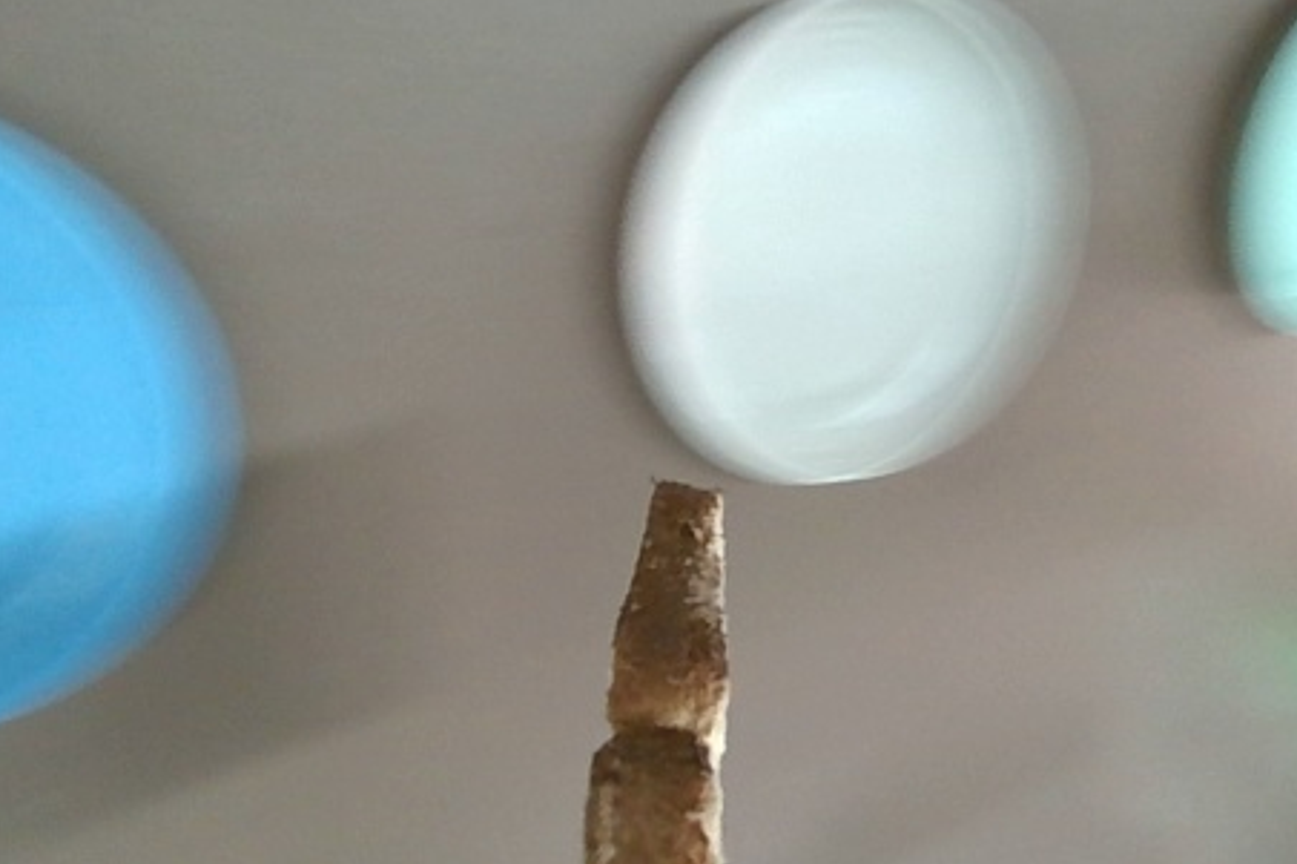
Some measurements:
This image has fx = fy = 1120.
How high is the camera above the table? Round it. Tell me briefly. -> The camera is 39 centimeters above the table.
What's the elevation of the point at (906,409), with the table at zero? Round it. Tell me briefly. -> The point at (906,409) is 2 centimeters above the table.
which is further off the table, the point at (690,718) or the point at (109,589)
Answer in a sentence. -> Of the point at (690,718) and the point at (109,589), the point at (690,718) is higher.
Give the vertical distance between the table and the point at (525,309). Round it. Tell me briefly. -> The point at (525,309) is 0 centimeters above the table.
